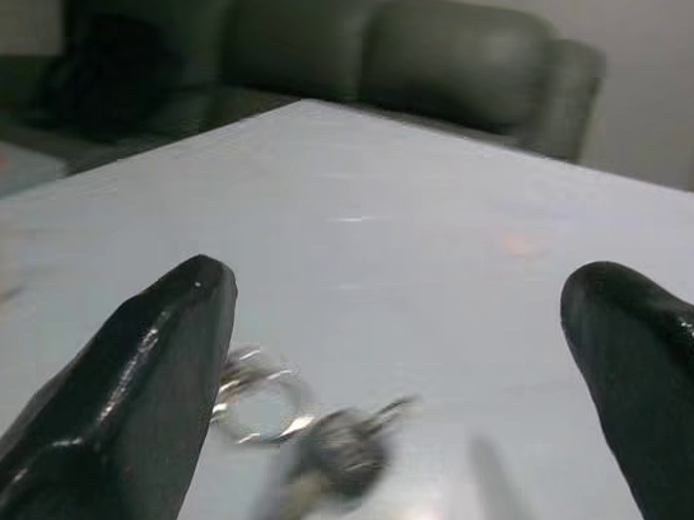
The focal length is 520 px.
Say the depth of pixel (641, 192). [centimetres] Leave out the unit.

78.5

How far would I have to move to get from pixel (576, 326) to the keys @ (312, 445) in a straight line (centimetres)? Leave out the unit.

14.8

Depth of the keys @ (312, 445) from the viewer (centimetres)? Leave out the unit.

21.7

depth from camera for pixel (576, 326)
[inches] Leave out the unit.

3.9

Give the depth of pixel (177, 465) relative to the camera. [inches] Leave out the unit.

2.9

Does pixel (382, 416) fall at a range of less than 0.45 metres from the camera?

Yes.

